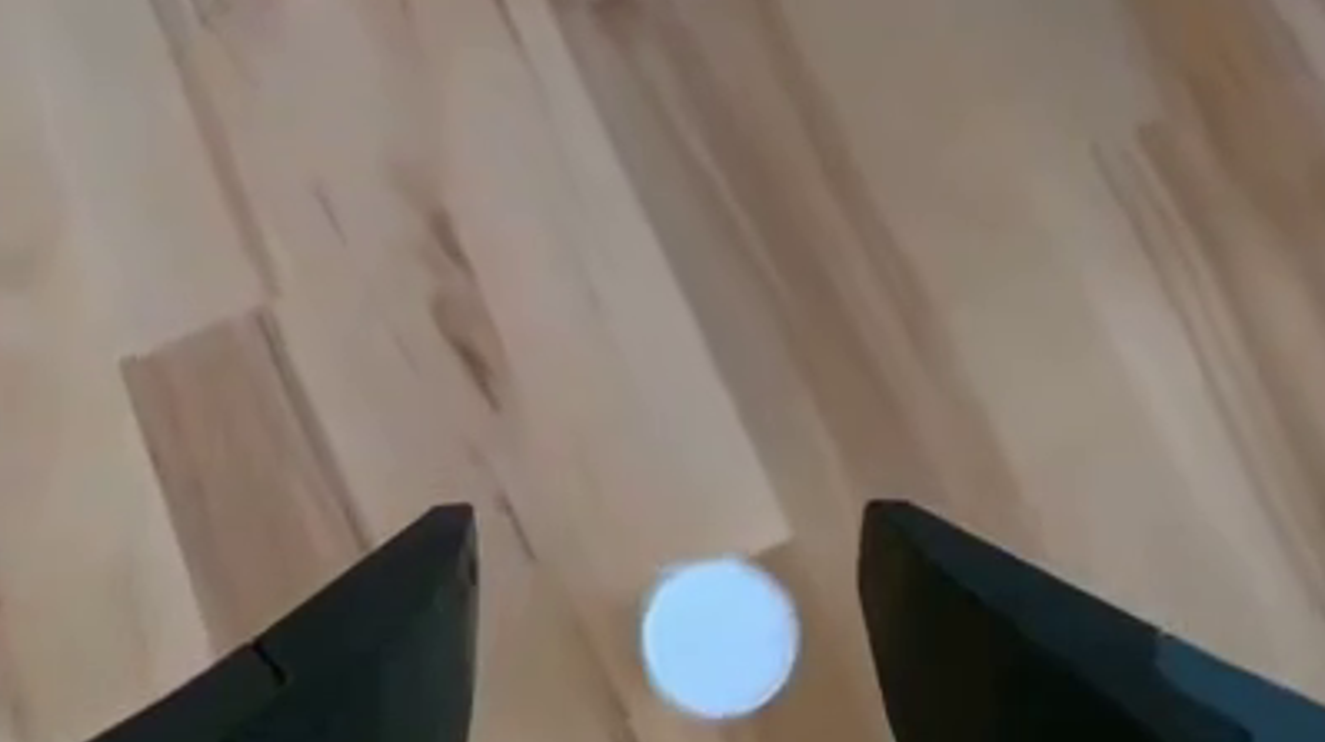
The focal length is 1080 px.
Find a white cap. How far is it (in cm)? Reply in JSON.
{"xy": [720, 620], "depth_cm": 18.0}
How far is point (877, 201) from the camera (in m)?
0.260
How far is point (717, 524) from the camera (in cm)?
24.6
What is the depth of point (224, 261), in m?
0.264
